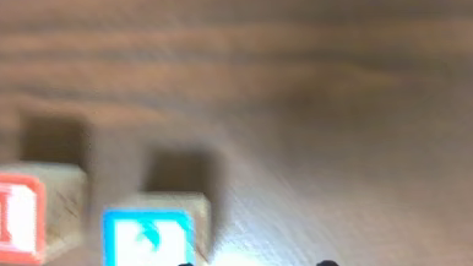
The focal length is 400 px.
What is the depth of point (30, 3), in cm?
16.4
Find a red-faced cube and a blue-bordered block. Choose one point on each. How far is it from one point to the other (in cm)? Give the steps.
Red-faced cube: pixel (22, 199), depth ≈ 13.6 cm
Blue-bordered block: pixel (147, 234), depth ≈ 13.1 cm
Gap in the image plane ≈ 4.6 cm
Depth gap = 13.6 − 13.1 = 0.5 cm
Total distance = √(gap in the image plane² + depth gap²) = √(4.6² + 0.5²) = 4.6 cm
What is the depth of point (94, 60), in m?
0.163
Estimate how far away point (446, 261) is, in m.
0.153
